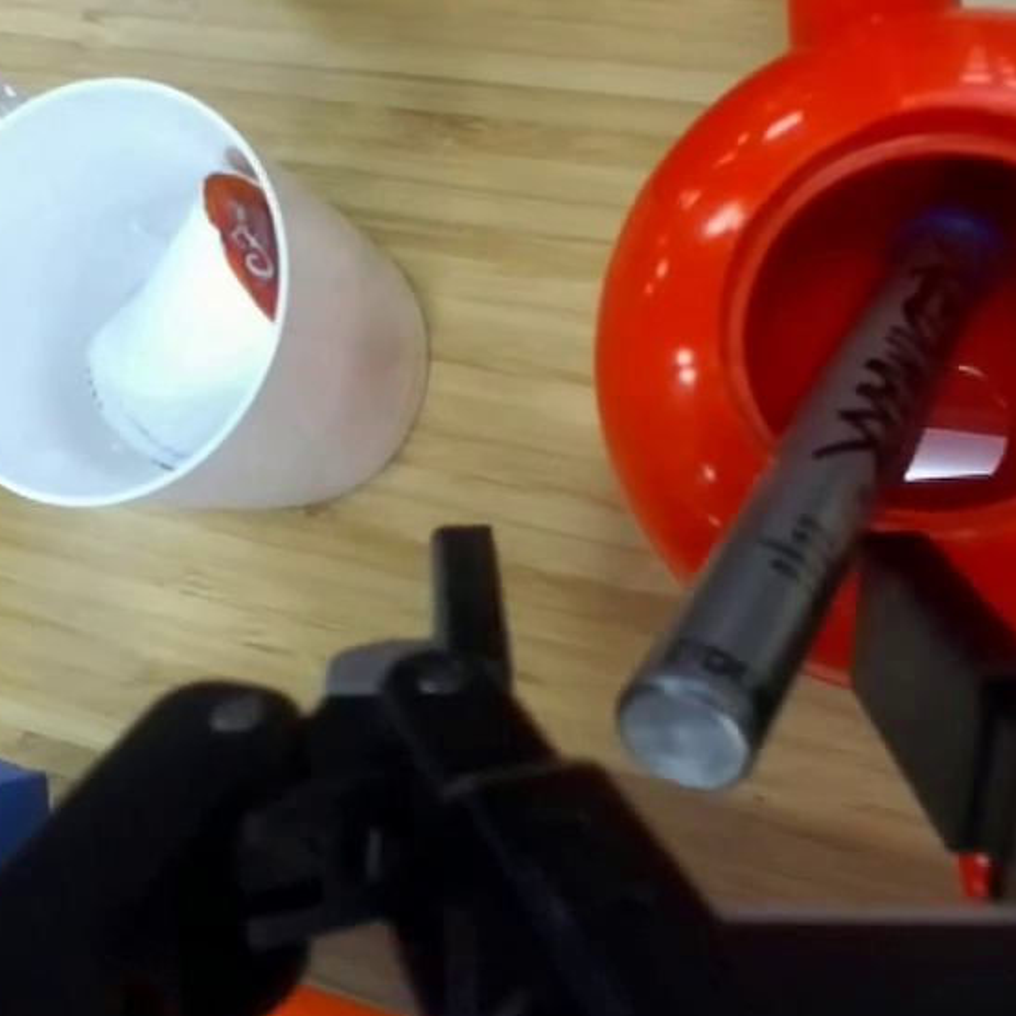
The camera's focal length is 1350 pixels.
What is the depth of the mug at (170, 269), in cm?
22.5
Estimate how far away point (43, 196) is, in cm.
24.5
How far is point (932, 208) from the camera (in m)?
0.21
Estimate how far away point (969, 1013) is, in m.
0.09
